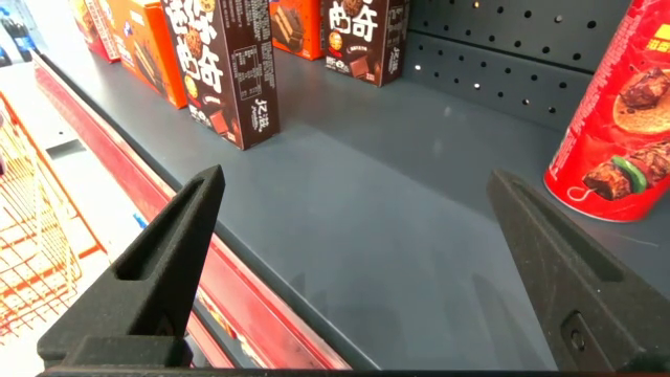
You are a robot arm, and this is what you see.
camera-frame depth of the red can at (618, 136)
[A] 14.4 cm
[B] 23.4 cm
[B] 23.4 cm
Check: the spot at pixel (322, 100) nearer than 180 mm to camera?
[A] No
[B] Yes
[A] No
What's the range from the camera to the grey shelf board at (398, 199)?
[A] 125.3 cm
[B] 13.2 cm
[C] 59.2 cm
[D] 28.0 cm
[D] 28.0 cm
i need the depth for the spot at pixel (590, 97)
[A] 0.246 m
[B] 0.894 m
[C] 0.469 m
[A] 0.246 m
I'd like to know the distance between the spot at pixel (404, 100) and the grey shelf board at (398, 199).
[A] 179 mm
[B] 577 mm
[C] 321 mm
[A] 179 mm
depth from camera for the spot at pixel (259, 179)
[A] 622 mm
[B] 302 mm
[B] 302 mm
